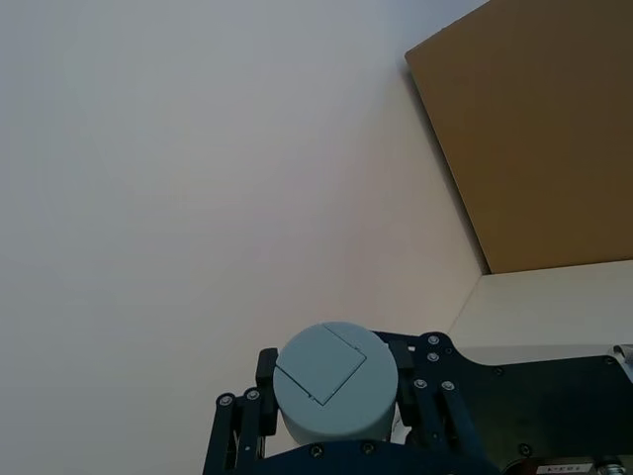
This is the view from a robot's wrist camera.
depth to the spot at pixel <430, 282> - 0.767 m
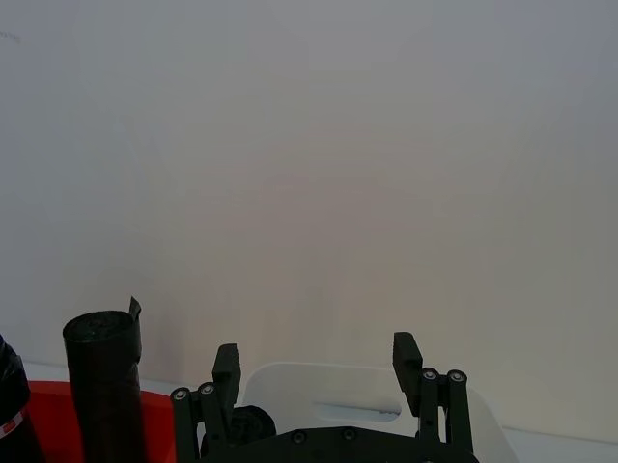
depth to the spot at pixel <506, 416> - 0.426 m
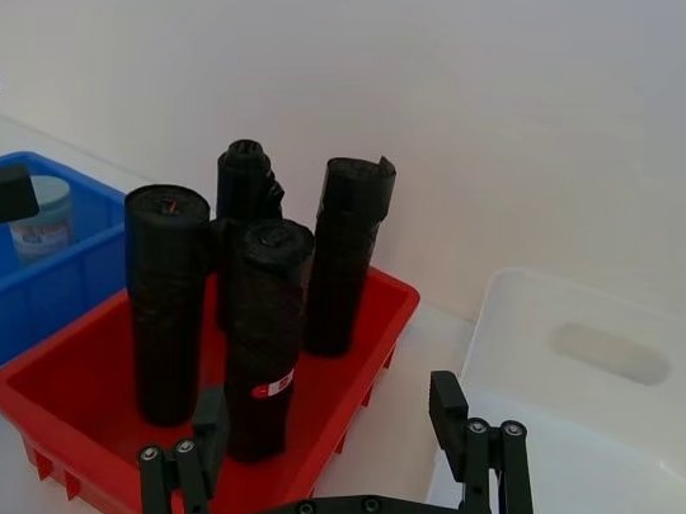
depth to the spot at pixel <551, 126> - 0.382 m
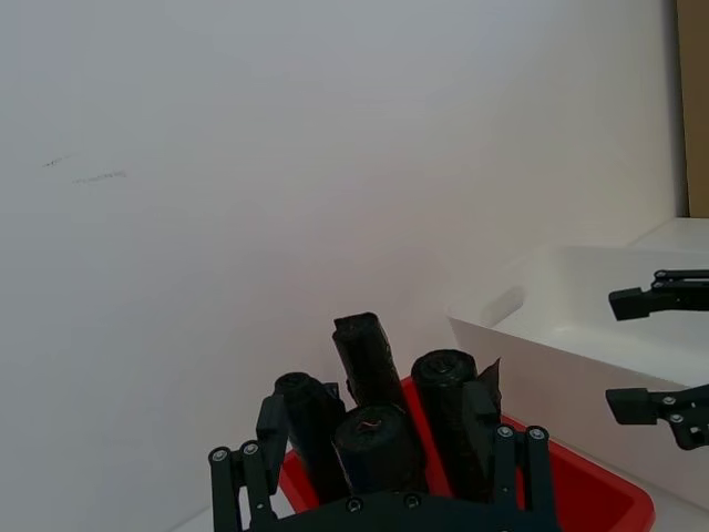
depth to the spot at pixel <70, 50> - 0.357 m
